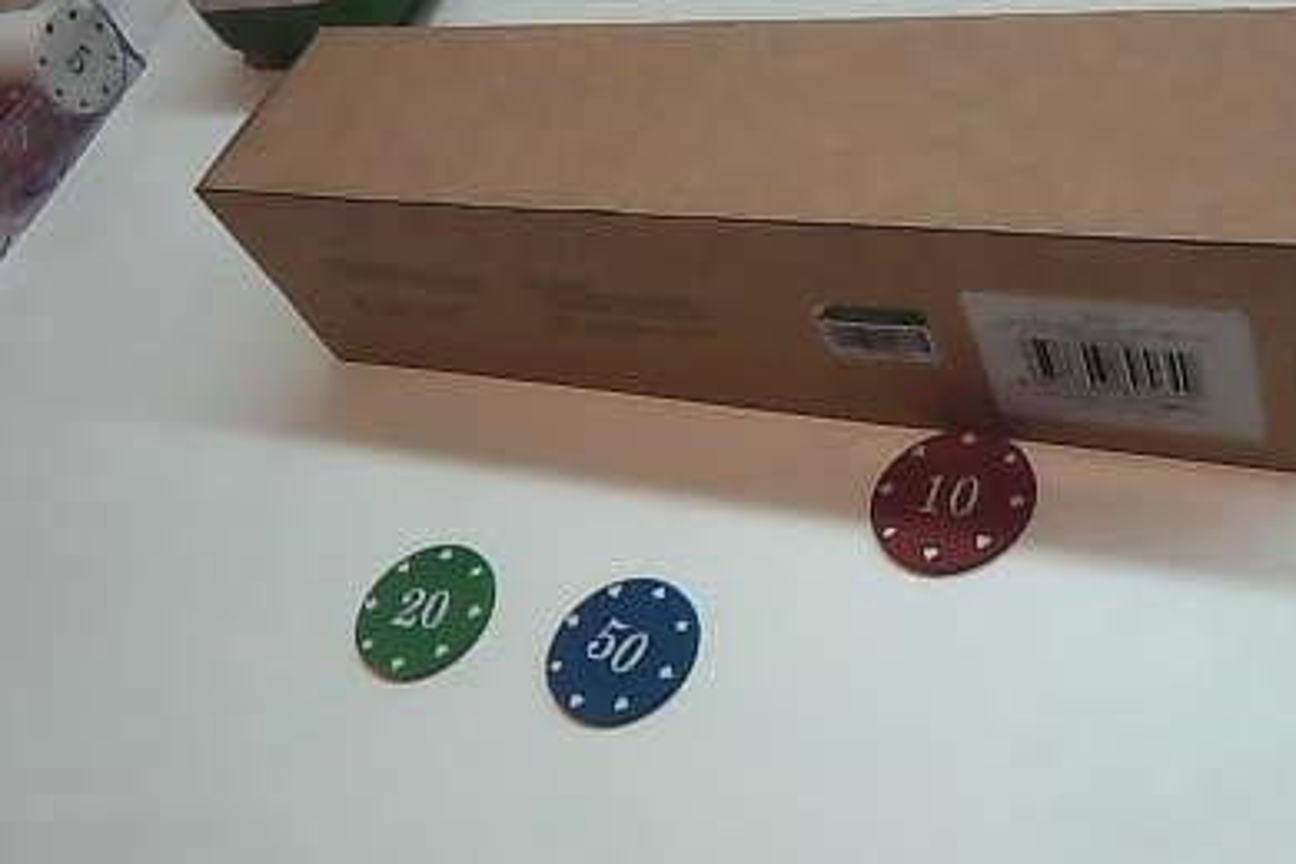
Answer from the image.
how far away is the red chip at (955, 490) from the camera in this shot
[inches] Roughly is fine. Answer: about 14 in
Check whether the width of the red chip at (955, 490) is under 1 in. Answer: no
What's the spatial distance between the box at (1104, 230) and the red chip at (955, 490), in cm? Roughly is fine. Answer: about 8 cm
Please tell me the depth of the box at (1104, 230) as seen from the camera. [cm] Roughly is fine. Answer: about 29 cm
